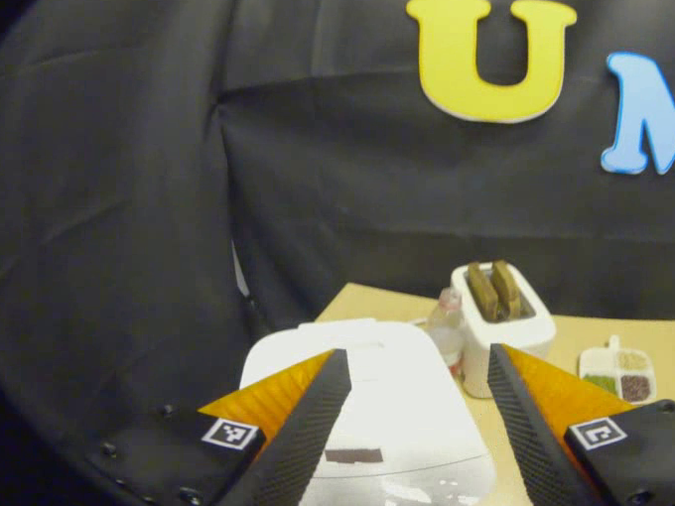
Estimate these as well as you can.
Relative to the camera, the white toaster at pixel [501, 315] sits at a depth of 46.6 cm.
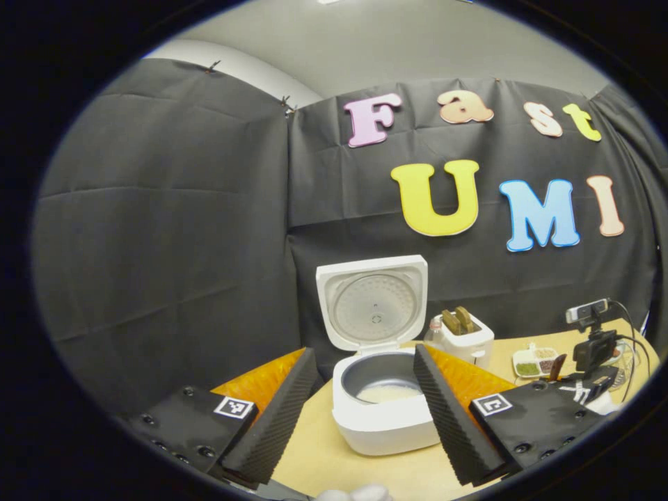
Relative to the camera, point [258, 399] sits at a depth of 7.9 cm.
